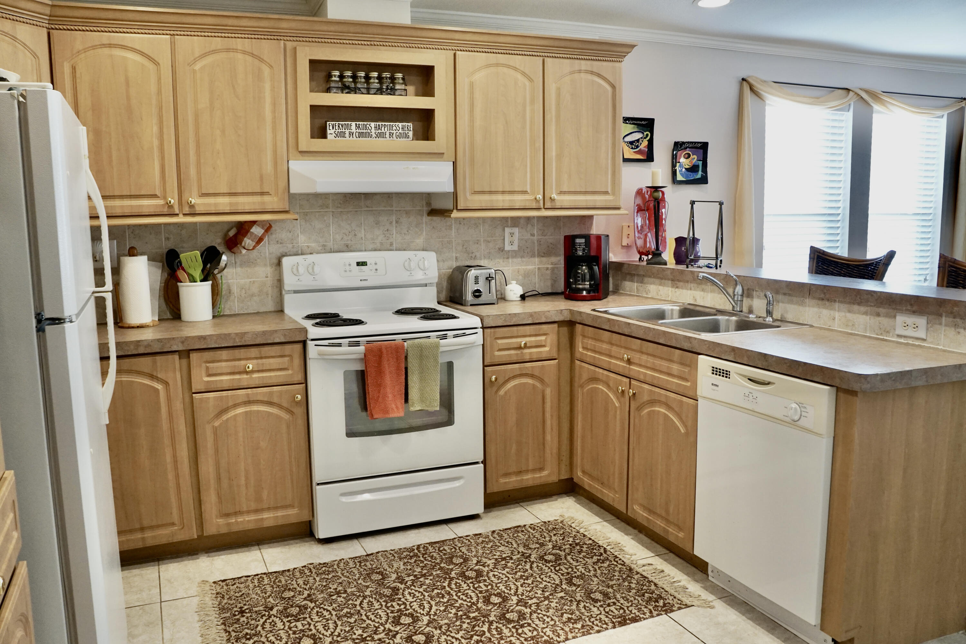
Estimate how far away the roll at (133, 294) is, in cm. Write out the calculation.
Opposite edges: (131, 255), (137, 324)
True size ~ 28.9 cm
Size in pixels = sqrt((137 - 131)**2 + (324 - 255)**2) = 69 px
Focal length ~ 750 px
Distance = focal length * true size / size in pixels = 750 * 28.9 / 69 = 314.1 cm
